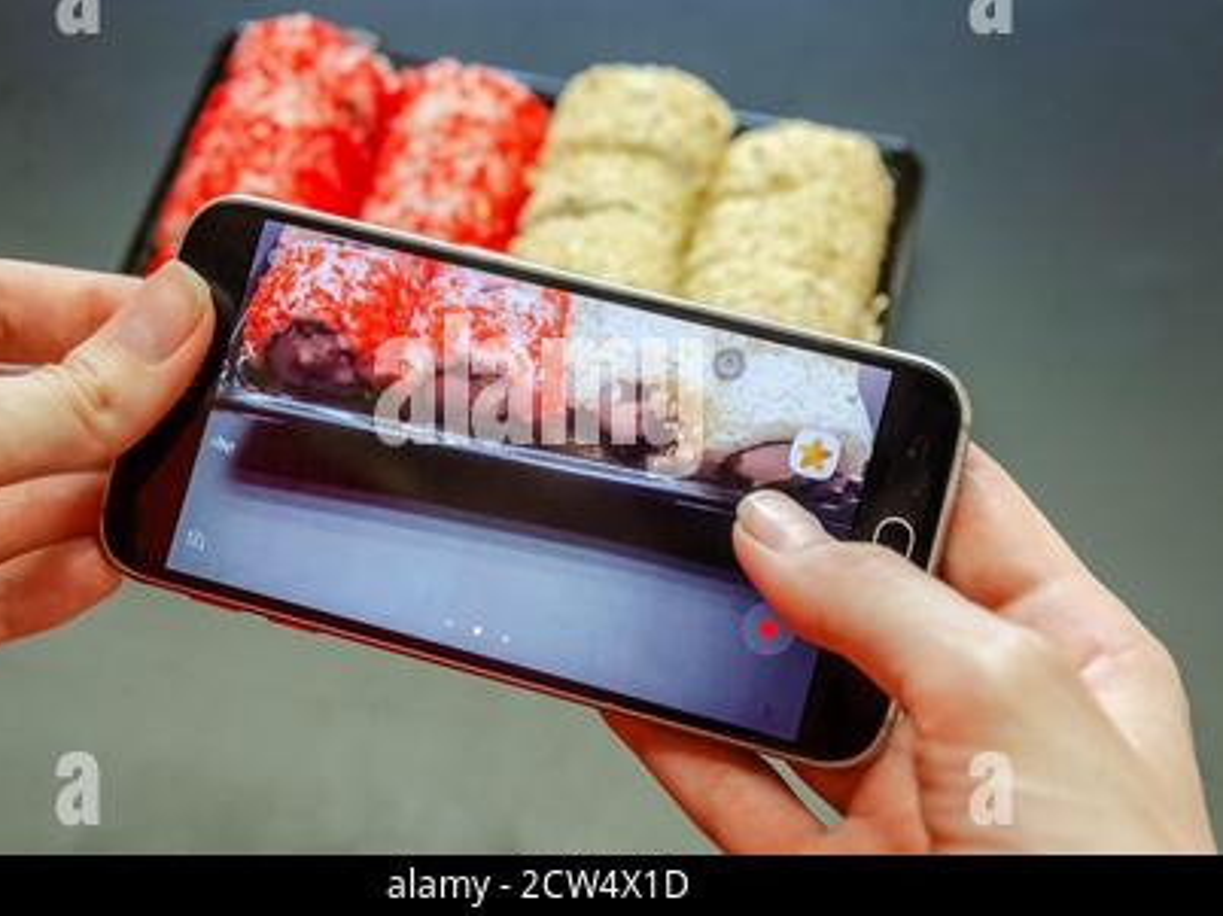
What's the camera's distance to the black tray?
A. 0.305 metres
B. 0.564 metres
B
What's the camera's distance to the red sushi roll near <284, 126>?
A. 0.537 metres
B. 0.802 metres
A
What's the camera's distance to the smartphone near <524, 473>?
A. 0.355 metres
B. 0.560 metres
C. 0.882 metres
A
What's the camera's distance to the point at <941, 439>?
A. 0.217 metres
B. 0.347 metres
B
What's the camera's distance to the point at <880, 223>?
A. 0.111 metres
B. 0.241 metres
C. 0.522 metres
D. 0.051 metres
C
